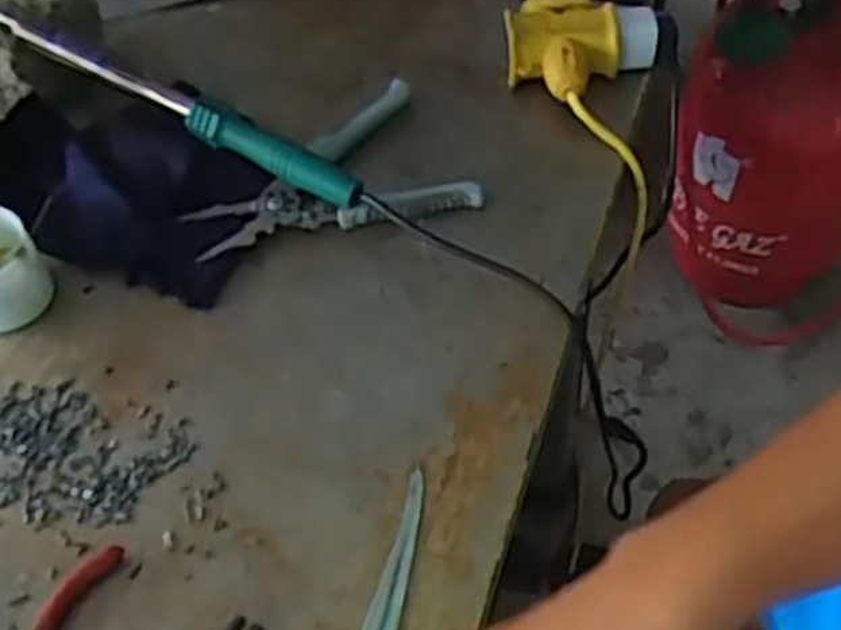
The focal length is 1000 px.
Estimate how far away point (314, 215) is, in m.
0.673
